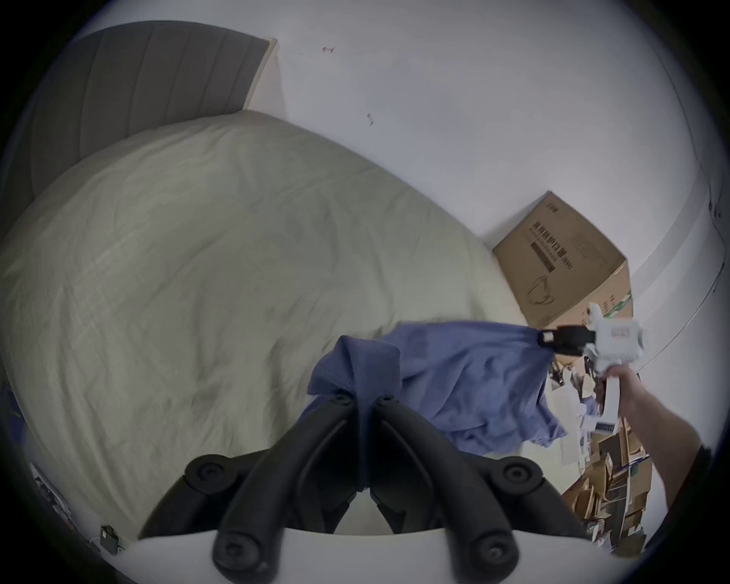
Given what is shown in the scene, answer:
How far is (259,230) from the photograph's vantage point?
0.277m

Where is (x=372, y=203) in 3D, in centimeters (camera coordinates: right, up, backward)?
(1.8, 23.2, -52.8)

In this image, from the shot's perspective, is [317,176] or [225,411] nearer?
[225,411]

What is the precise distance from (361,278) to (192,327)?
0.772 ft

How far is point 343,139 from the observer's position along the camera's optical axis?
0.811 metres

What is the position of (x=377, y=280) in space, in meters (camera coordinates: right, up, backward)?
(0.019, 0.020, -0.343)

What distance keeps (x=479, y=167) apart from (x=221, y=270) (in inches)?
42.31

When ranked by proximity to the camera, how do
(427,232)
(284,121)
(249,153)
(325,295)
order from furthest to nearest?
(284,121) → (427,232) → (249,153) → (325,295)

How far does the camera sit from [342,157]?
67.4cm

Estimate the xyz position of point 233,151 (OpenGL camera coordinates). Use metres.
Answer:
(-0.310, 0.331, -0.372)

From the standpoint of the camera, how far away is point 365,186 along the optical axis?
584mm

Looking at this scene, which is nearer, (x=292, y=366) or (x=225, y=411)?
(x=225, y=411)

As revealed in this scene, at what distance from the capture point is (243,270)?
0.229m

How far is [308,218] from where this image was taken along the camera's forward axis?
35.1 centimetres

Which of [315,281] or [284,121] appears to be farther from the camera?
[284,121]

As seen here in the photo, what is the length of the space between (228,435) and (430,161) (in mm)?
1086

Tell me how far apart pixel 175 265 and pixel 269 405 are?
0.185 meters

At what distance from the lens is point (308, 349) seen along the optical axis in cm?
21.8

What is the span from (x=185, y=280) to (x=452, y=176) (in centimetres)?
105.9

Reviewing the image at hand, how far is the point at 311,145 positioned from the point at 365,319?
66.4 cm

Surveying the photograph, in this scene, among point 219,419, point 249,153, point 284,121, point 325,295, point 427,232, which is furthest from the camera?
point 284,121

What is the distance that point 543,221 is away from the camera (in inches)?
31.31

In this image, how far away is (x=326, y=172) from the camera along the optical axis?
0.518 m
